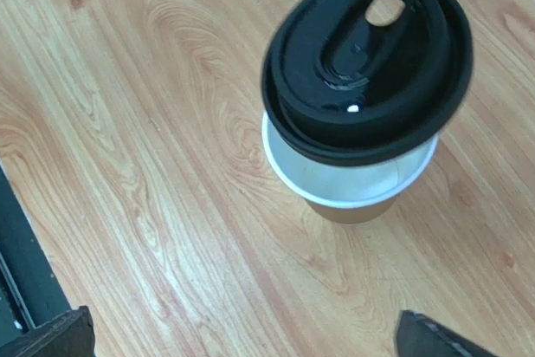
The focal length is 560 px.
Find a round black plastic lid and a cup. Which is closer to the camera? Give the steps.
Round black plastic lid: pixel (365, 81), depth ≈ 22.0 cm
Cup: pixel (350, 194), depth ≈ 27.4 cm
Depths: 22.0 < 27.4
Closer to the camera: round black plastic lid
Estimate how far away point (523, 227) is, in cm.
34.5
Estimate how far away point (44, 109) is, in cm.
42.8
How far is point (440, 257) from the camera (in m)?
0.352
